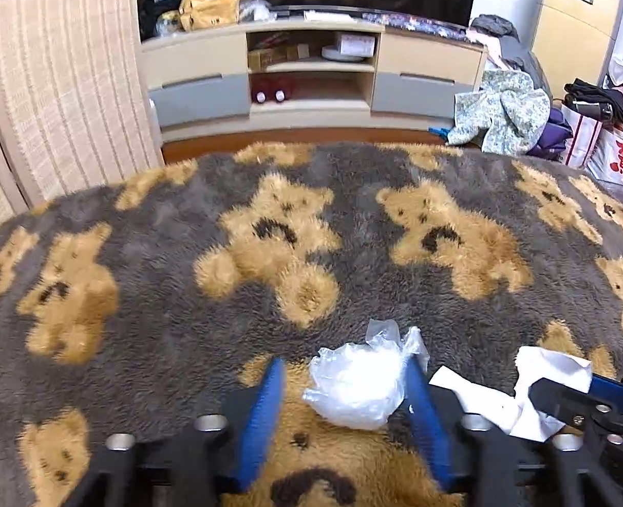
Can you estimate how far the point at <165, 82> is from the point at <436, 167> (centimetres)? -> Around 122.2 cm.
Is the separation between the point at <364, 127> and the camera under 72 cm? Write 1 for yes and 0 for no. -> 0
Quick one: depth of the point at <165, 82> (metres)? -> Around 1.053 m.
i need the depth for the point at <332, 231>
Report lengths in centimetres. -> Around 21.9 cm.
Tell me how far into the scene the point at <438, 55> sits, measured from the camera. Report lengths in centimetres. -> Around 105.4 cm.
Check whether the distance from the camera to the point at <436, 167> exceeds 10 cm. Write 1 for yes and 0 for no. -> 1
